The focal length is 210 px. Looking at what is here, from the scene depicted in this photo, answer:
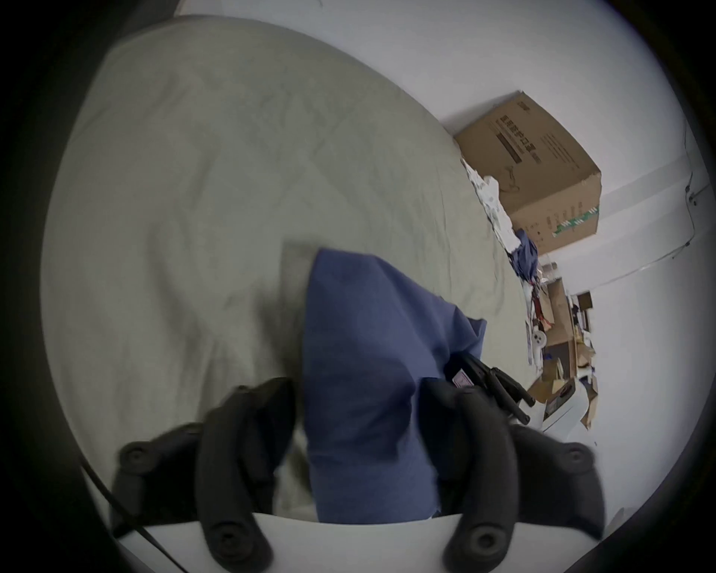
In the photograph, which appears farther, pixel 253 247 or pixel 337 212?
pixel 337 212

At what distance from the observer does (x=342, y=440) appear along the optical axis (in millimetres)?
95

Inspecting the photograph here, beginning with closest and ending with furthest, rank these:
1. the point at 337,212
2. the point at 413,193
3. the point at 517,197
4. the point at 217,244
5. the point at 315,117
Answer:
the point at 217,244
the point at 337,212
the point at 315,117
the point at 413,193
the point at 517,197

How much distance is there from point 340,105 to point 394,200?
195 mm

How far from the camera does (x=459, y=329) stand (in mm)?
181

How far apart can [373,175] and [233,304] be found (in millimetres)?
211

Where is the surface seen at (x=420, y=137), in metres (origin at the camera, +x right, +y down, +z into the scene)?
(0.154, -0.371, 0.427)

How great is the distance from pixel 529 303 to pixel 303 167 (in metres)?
0.86

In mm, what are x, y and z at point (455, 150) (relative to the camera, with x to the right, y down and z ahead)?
(396, -556, 685)

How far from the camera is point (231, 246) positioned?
115 mm

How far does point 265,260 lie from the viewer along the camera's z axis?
126mm

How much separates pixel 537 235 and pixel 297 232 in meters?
1.01

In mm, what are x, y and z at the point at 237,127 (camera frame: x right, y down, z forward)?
(-110, -146, 135)

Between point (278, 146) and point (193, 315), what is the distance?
0.525ft

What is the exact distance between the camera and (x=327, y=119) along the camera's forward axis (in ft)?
0.71

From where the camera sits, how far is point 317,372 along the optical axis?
0.11 m

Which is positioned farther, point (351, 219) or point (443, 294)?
point (443, 294)

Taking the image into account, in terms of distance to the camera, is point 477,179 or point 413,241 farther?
point 477,179

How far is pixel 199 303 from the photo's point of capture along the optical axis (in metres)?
0.09

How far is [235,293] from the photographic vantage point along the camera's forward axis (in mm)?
109

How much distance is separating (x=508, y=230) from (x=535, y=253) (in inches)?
9.86

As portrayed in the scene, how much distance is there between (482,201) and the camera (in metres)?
0.59

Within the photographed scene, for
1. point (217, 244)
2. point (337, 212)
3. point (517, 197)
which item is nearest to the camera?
point (217, 244)
